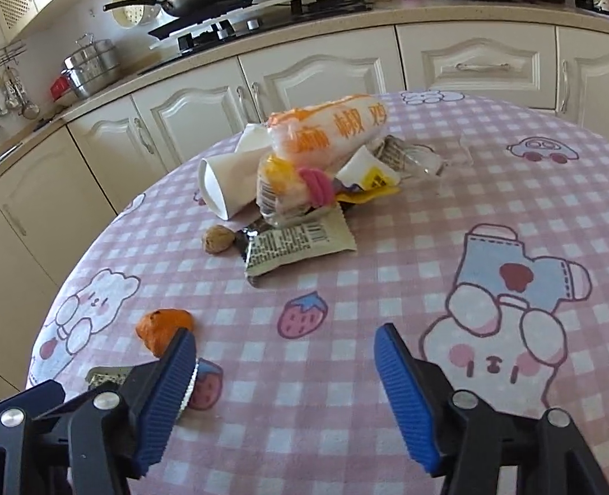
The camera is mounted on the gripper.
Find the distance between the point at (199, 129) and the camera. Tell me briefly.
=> The point at (199, 129) appears at a camera distance of 97.3 cm.
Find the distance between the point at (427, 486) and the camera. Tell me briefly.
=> The point at (427, 486) appears at a camera distance of 10.4 cm.
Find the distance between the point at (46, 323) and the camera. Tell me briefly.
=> The point at (46, 323) appears at a camera distance of 23.5 cm.
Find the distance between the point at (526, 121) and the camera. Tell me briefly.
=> The point at (526, 121) appears at a camera distance of 28.5 cm.
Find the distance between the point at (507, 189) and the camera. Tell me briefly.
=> The point at (507, 189) appears at a camera distance of 22.1 cm.
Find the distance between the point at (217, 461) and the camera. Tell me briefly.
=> The point at (217, 461) appears at a camera distance of 13.2 cm.
